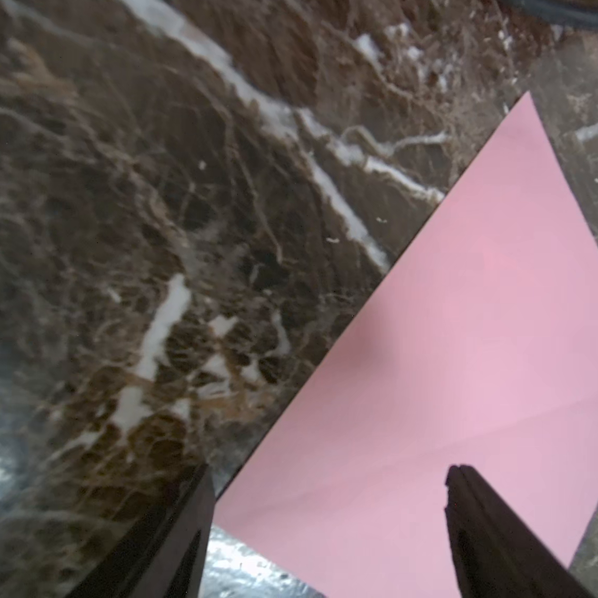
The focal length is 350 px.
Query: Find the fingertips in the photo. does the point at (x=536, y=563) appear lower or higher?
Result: The point at (x=536, y=563) is lower in the photo.
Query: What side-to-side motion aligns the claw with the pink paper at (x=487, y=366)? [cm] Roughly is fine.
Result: About 7 centimeters right, I think.
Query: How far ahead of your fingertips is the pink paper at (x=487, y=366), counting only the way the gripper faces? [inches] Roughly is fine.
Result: Approximately 2 inches.
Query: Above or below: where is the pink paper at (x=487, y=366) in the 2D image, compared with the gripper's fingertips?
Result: In the 2D image, the pink paper at (x=487, y=366) is above the gripper's fingertips.
